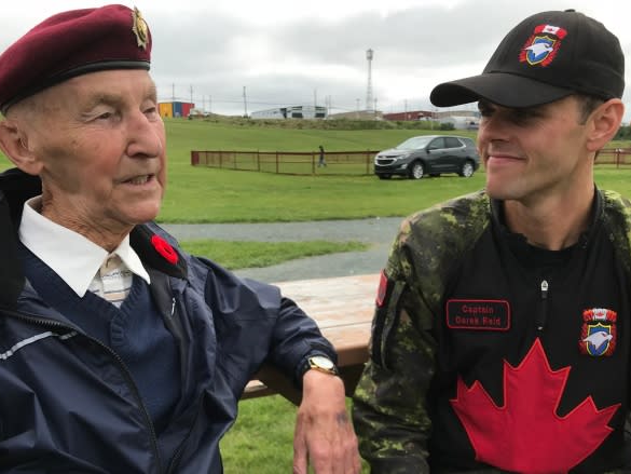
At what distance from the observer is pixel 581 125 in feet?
5.89

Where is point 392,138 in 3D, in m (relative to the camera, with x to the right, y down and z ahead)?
(6.89, -8.87, 57.72)

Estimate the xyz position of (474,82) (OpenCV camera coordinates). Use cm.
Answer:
(44, -43, 178)

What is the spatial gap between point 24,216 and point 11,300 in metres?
0.31

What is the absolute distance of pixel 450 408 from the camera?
6.42ft

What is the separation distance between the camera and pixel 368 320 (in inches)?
99.7

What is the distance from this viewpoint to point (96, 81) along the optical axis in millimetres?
1508

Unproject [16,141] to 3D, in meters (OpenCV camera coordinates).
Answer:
(-0.75, -0.24, 1.55)

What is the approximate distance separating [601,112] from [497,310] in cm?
62

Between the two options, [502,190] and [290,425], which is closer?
[502,190]

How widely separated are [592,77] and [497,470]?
115 centimetres

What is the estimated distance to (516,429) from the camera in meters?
1.84

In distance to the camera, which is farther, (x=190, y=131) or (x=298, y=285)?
(x=190, y=131)

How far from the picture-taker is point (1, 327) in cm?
137

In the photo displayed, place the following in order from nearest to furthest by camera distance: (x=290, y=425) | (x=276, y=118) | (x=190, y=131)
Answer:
(x=290, y=425), (x=190, y=131), (x=276, y=118)

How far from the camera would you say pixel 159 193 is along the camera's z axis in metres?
1.64

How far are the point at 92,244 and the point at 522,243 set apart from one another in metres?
1.19

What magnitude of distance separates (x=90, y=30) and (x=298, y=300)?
163 cm

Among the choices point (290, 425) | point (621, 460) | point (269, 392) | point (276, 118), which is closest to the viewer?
point (621, 460)

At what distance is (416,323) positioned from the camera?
1.88 meters

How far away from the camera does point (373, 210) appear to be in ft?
38.2

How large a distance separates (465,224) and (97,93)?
1.09 metres

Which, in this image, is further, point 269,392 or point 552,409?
point 269,392
